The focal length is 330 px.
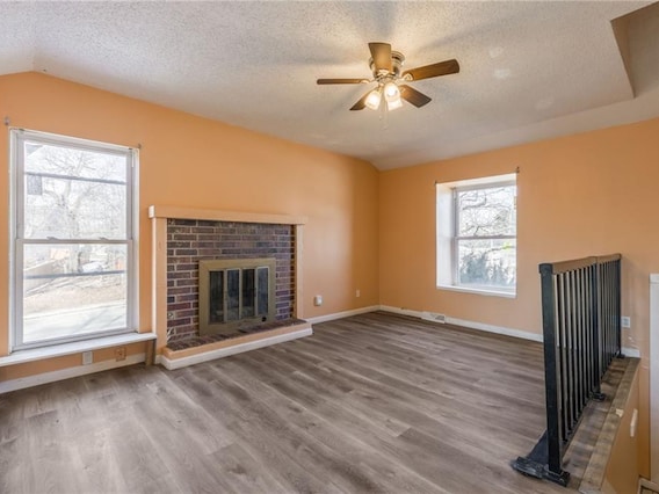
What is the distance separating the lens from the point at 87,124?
118 inches

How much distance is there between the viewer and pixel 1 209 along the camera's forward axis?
8.51ft

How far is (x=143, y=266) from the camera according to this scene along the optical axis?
329cm

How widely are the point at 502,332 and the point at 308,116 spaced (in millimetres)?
3602

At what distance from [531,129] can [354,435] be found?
379 centimetres

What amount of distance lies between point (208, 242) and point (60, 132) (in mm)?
1574

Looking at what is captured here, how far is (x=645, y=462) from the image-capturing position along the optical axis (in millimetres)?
3146

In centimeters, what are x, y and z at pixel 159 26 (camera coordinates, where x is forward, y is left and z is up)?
(212, 109, 142)

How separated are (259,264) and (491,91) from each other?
3061 mm

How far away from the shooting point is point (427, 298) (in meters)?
5.00

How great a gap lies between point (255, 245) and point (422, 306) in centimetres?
273

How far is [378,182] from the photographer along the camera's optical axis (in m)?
5.74

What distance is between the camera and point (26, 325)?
2.77 metres

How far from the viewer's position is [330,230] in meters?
5.02

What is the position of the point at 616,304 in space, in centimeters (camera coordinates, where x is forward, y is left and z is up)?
(323, -286, -57)

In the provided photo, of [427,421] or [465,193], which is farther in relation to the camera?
[465,193]

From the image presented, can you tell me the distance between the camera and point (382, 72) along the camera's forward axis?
2228 millimetres

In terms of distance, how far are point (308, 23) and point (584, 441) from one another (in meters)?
3.01

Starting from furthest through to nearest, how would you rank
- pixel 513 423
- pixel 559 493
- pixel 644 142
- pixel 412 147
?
pixel 412 147, pixel 644 142, pixel 513 423, pixel 559 493

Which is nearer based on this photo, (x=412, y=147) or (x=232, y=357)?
(x=232, y=357)

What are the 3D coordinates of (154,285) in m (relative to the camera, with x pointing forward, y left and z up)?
(3.28, 1.73, -0.39)

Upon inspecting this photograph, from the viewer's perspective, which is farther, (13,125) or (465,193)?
(465,193)

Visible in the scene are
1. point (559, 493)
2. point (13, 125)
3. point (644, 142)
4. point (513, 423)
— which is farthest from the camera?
point (644, 142)
